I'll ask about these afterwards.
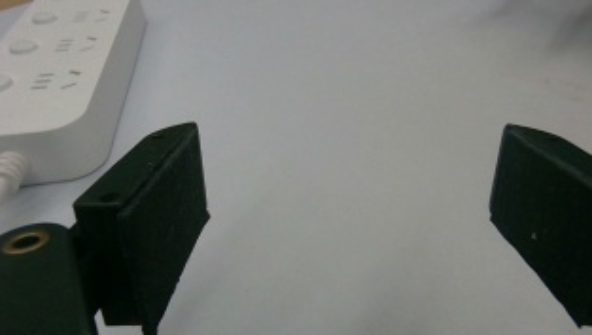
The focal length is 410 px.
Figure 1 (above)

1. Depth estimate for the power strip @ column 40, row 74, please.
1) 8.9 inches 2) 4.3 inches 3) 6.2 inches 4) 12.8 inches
1
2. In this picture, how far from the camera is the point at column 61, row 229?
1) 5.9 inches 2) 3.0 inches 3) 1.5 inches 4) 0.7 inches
2
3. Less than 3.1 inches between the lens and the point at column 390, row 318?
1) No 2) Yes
1
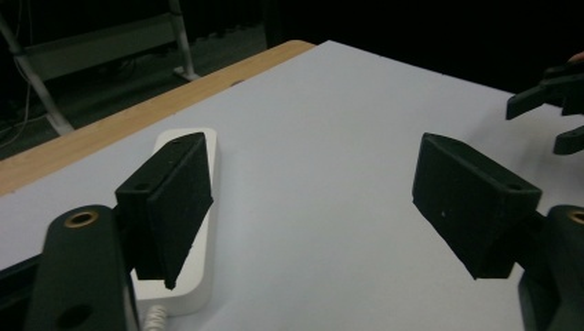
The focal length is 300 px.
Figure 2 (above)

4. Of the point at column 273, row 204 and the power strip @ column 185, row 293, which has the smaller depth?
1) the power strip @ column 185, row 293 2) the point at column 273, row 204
1
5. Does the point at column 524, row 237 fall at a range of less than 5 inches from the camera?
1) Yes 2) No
1
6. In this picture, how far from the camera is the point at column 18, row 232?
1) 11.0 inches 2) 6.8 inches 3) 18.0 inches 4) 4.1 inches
1
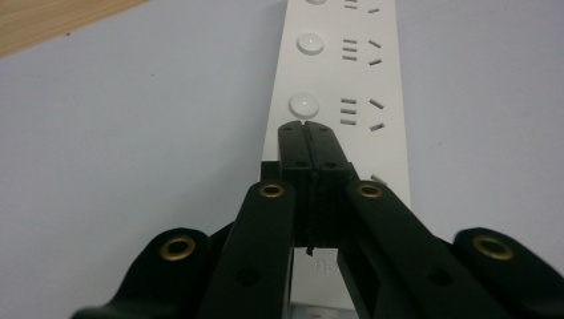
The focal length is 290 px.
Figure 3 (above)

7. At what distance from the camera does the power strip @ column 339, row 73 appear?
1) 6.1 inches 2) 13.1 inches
1
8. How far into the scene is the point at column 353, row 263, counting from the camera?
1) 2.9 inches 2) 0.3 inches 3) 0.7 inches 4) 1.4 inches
1
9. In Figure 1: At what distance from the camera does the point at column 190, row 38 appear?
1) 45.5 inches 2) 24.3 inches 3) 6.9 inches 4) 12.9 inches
4
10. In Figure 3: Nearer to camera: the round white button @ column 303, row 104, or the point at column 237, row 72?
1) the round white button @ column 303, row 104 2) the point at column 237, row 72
1
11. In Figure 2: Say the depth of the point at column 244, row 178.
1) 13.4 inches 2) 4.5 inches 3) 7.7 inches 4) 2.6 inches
1
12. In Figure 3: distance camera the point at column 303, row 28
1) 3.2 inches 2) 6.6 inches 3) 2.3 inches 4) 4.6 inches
2
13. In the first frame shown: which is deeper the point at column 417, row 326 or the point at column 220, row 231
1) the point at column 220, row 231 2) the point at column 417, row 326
1
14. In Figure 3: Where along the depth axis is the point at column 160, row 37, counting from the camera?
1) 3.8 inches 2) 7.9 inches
2
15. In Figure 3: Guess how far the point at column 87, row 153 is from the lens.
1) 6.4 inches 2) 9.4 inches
1
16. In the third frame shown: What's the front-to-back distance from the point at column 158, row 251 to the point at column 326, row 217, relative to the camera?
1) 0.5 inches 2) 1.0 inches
2
